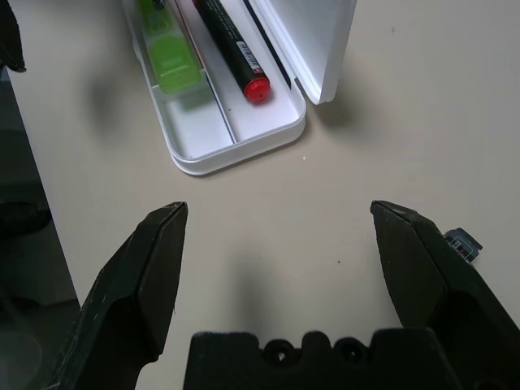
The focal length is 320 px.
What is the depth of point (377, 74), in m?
0.215
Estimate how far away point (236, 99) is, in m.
0.210
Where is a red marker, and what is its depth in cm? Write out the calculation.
Position in the image: (231, 48)
Endpoints: (222, 55), (245, 42)
Apparent size = √((245 − 222)² + (55 − 42)²) = 26 px
Real size ≈ 1.7 cm
Distance = focal length × real size / apparent size = 320 × 1.7 / 26 = 20.9 cm
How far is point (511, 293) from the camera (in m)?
0.160
